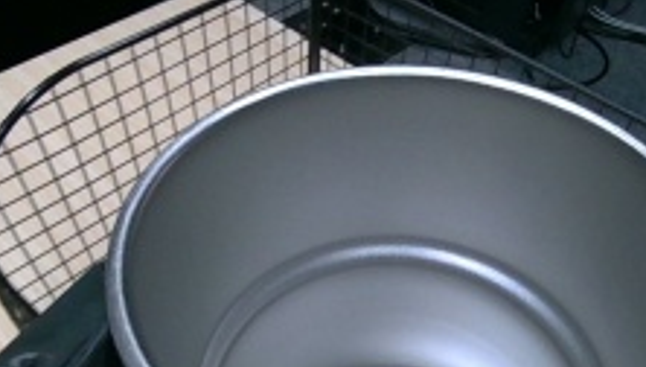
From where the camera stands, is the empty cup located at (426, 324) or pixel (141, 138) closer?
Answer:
empty cup located at (426, 324)
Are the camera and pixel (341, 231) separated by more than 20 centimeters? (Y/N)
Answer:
N.
